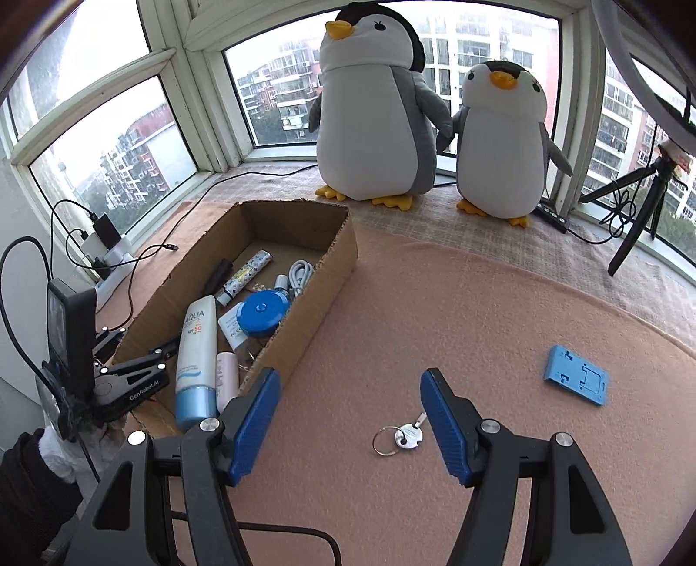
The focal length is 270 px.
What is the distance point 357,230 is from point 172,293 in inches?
9.28

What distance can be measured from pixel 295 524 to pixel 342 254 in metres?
0.23

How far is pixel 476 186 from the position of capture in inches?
11.40

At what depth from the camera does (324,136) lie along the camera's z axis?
0.32m

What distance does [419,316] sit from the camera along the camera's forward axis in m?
0.24

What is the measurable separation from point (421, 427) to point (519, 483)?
97 millimetres

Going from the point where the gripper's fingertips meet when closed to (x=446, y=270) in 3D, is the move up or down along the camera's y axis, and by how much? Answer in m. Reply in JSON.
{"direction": "up", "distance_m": 0.070}

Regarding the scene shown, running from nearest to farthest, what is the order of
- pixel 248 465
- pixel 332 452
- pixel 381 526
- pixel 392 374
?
pixel 248 465 → pixel 381 526 → pixel 332 452 → pixel 392 374

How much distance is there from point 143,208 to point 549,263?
76.8 cm

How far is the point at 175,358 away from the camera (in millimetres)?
249

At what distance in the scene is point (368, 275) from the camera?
0.28 metres

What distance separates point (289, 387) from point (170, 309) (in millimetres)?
167

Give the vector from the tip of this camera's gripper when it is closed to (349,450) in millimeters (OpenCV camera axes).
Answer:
(-1, 76, 54)

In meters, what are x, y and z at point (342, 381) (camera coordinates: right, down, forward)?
(-0.006, 0.066, 0.218)

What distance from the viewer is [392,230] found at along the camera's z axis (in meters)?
0.32

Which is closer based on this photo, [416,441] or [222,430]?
[222,430]

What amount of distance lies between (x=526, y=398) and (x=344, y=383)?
0.516 ft

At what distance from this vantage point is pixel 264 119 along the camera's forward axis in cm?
49.3

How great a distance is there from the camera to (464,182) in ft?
0.99

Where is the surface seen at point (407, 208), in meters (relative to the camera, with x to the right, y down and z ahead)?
(0.079, -0.127, 0.342)

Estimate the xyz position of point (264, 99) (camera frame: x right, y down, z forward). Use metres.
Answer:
(-0.188, -0.449, 0.446)

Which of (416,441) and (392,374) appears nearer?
(416,441)

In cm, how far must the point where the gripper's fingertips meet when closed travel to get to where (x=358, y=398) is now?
8.8

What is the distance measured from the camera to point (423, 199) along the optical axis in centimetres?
35.9

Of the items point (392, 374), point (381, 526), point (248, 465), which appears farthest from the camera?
point (392, 374)

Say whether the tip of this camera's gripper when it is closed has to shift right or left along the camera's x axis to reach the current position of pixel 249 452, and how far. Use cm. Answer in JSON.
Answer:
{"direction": "left", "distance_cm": 3.4}

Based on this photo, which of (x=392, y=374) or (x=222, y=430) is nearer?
(x=222, y=430)
